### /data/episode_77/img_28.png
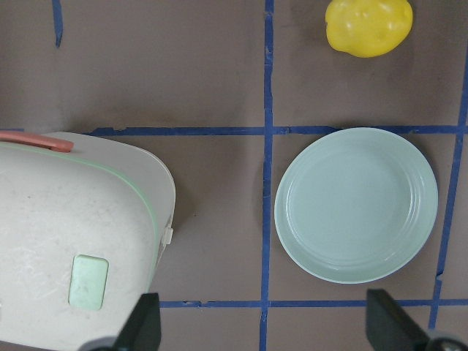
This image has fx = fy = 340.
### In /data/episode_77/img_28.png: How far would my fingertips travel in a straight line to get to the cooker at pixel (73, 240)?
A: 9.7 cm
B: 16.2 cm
B

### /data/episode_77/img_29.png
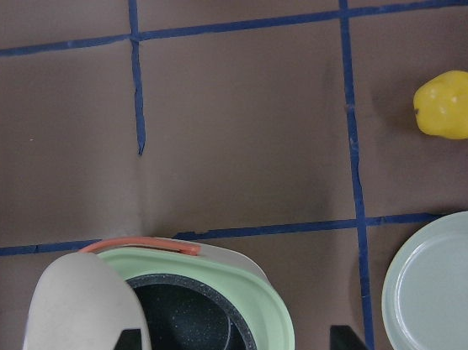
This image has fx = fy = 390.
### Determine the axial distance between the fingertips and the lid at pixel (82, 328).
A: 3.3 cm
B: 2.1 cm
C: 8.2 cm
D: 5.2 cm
C

